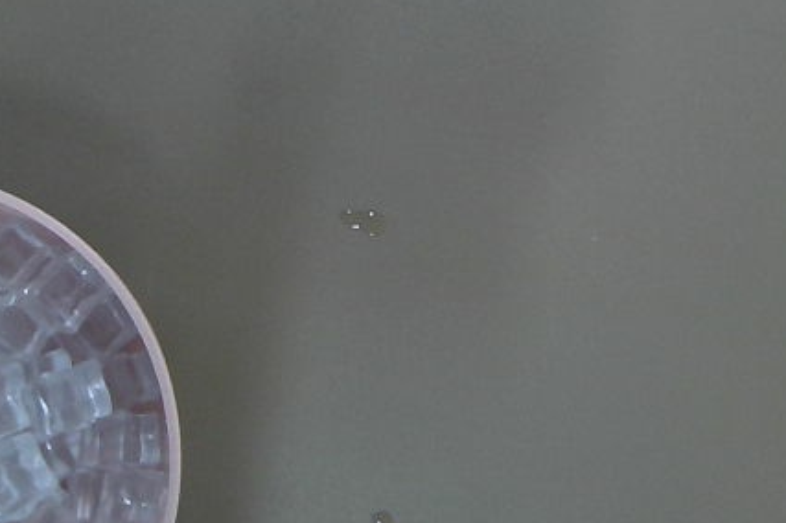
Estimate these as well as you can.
> Is the ice at pixel (74, 395)'s width under 6 cm?
(A) No
(B) Yes
B
> If I'm looking through this camera, how far away is the ice at pixel (74, 395)?
(A) 15.2 cm
(B) 32.2 cm
(C) 22.1 cm
B
